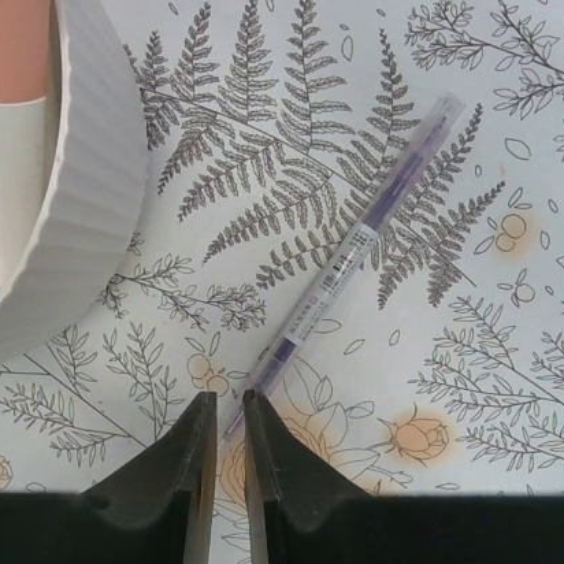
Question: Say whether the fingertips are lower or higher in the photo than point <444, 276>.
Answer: lower

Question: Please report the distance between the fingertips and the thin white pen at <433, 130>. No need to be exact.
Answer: 12 cm

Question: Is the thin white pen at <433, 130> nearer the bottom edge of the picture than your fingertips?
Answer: no

